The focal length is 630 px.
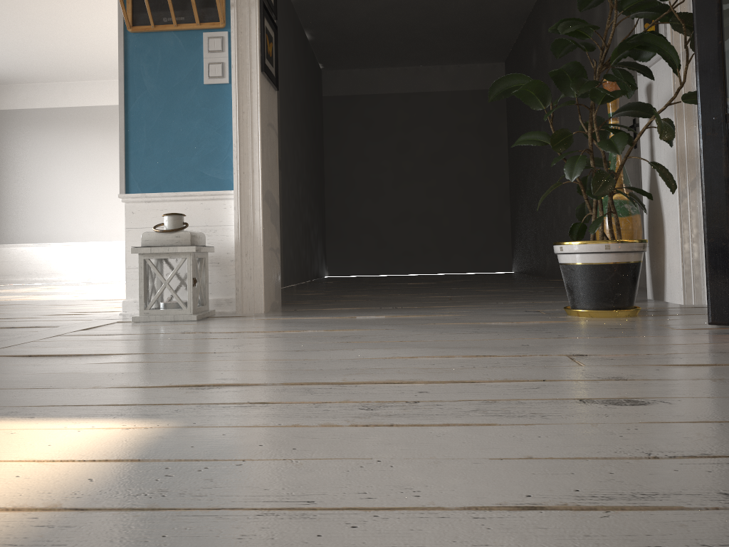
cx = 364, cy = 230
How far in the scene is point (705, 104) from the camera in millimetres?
2015

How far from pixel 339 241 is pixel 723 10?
728 cm

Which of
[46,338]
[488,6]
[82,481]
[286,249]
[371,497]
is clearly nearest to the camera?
[371,497]

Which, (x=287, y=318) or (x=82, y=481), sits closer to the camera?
(x=82, y=481)

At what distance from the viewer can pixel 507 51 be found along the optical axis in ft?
28.0

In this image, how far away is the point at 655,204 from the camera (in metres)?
3.17

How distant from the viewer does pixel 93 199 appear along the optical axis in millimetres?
9320

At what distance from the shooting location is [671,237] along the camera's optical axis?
2.99 m

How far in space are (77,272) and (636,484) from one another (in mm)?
9726

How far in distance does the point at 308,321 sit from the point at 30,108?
8649mm

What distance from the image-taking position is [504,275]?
7441 mm

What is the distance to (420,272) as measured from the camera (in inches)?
353

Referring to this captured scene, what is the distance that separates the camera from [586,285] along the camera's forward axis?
2436 mm

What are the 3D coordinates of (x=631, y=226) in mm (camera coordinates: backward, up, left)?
(-3027, 21, -1281)

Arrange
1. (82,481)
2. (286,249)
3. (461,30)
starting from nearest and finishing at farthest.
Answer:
(82,481) → (286,249) → (461,30)

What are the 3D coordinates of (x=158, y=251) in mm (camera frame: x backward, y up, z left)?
(-2725, -92, 892)

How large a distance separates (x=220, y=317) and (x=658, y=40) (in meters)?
2.14

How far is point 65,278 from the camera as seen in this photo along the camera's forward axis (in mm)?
9278

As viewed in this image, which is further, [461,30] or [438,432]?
[461,30]

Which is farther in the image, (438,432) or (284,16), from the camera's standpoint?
(284,16)

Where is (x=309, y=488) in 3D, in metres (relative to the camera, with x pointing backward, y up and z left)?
(-0.69, -0.28, 0.06)

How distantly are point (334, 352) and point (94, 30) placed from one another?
23.0 feet

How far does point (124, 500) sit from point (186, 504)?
0.24ft
